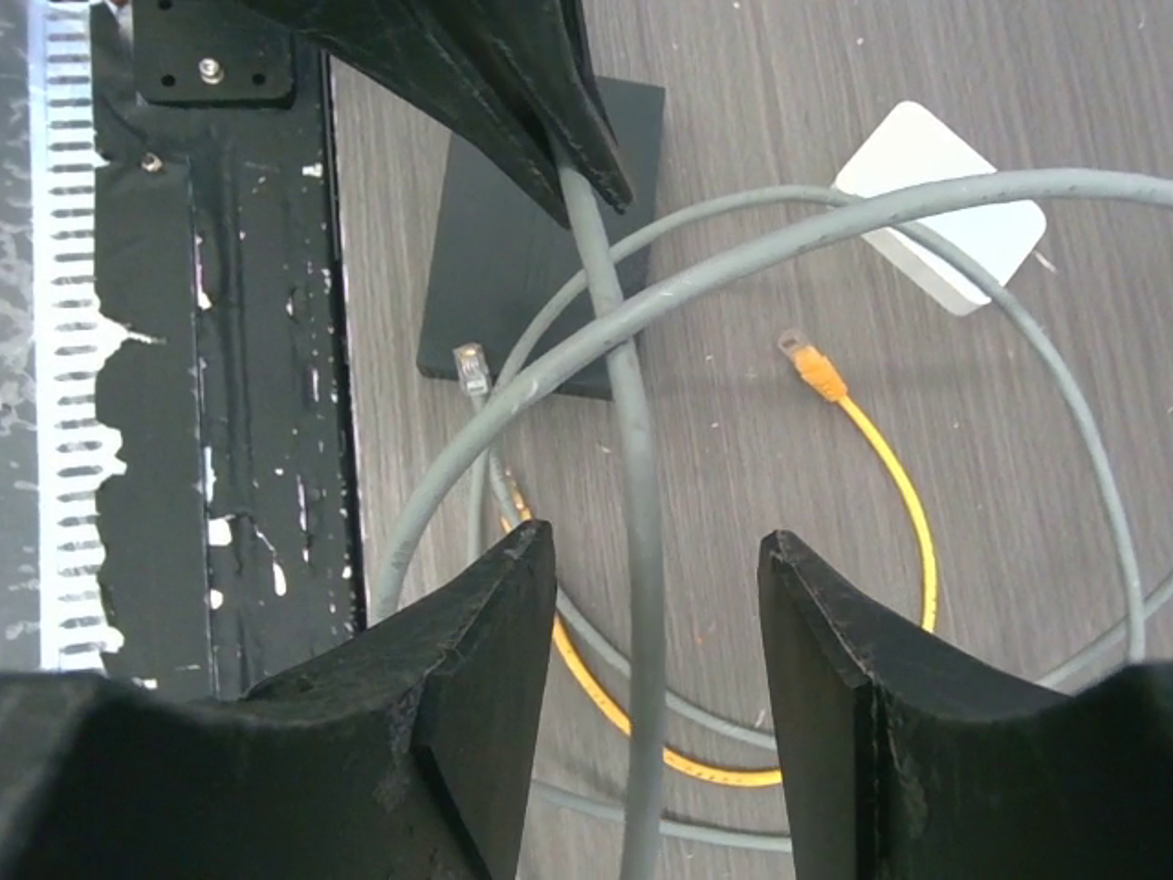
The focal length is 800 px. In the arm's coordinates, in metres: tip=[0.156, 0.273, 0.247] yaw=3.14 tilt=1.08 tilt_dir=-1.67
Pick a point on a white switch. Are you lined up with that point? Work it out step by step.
White switch: at (915, 154)
Where the gripper would land if lowered vertically: (654, 546)
Error right in the image ~ 0.173 m
Error up in the image ~ 0.222 m
Image right, in the arm's axes = (cos(yaw), sin(yaw)) = (cos(3.14), sin(3.14)) = (-1.000, 0.002)
Image up, in the arm's axes = (-sin(yaw), cos(yaw)) = (-0.002, -1.000)
Move = error right * image right + error up * image up = 0.173 * (-1.000, 0.002) + 0.222 * (-0.002, -1.000) = (-0.173, -0.222) m
Target = tip + move = (0.156, 0.273) + (-0.173, -0.222) = (-0.017, 0.051) m
Distance to move = sqrt((-0.173)**2 + (-0.222)**2) = 0.281 m
Lined up (within 0.02 m)? 0.281 >= 0.02, so no
